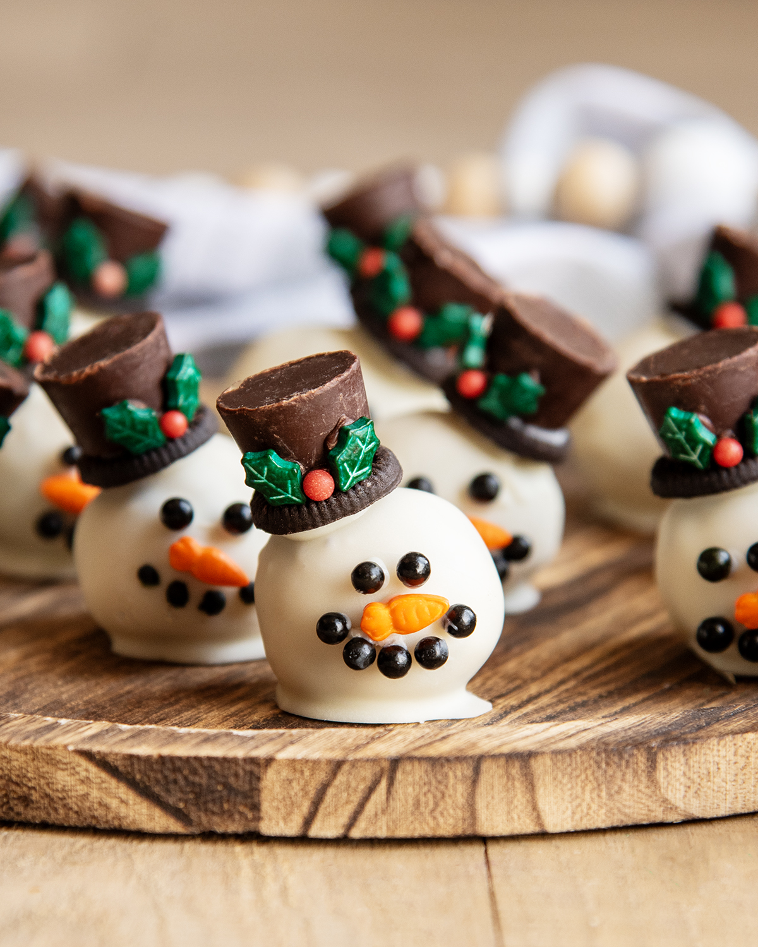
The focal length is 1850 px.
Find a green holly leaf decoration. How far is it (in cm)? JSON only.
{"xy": [354, 452], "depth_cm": 32.8}
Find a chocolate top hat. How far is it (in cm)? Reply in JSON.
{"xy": [307, 442], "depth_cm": 32.7}
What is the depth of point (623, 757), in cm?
32.0
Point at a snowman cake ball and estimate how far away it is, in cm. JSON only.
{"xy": [356, 556], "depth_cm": 33.4}
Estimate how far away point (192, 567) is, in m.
0.363
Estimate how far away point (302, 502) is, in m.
0.330
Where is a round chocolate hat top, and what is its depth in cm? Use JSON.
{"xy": [295, 407], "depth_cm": 32.3}
